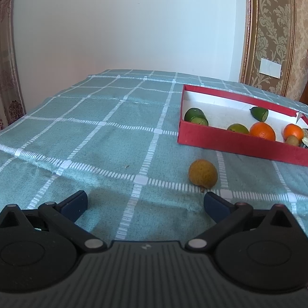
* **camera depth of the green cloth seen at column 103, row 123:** 27 centimeters
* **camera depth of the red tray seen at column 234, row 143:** 21 centimeters
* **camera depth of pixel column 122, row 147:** 22 centimeters
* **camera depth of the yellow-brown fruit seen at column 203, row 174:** 16 centimeters
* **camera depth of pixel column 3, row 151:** 19 centimeters
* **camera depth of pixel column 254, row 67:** 74 centimeters
